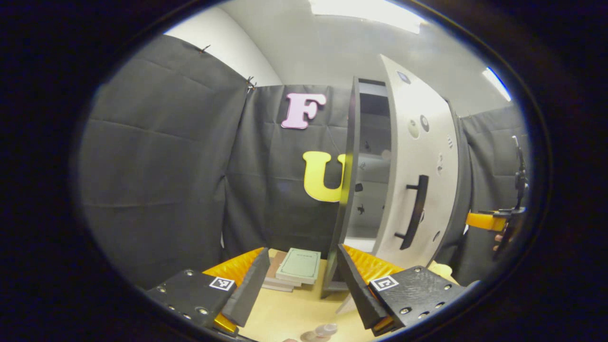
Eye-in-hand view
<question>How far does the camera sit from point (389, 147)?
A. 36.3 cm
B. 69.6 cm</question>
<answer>B</answer>
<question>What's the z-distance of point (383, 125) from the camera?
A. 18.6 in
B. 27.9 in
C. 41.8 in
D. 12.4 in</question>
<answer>B</answer>
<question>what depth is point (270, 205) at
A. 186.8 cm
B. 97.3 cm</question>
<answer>B</answer>
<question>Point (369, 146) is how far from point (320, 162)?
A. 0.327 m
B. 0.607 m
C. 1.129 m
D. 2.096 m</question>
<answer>A</answer>
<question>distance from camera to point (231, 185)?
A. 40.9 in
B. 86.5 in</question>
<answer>A</answer>
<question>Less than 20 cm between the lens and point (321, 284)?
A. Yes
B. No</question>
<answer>B</answer>
